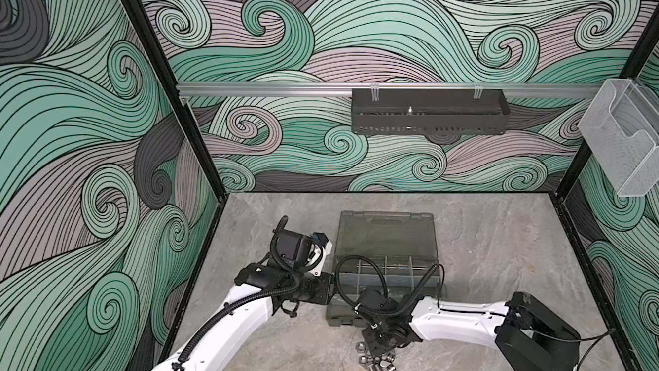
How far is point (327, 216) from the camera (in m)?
1.173
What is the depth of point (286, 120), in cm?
106.5
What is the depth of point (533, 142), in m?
1.132
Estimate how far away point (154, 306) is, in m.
0.916
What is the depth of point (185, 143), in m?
1.061
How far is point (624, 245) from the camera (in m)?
0.983
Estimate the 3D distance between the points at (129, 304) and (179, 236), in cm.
25.1
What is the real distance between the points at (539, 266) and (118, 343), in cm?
109.1
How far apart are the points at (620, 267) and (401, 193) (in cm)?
68.0
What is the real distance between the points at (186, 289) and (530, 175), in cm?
116.1
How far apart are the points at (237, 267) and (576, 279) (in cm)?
97.7
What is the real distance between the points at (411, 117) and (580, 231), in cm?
71.2
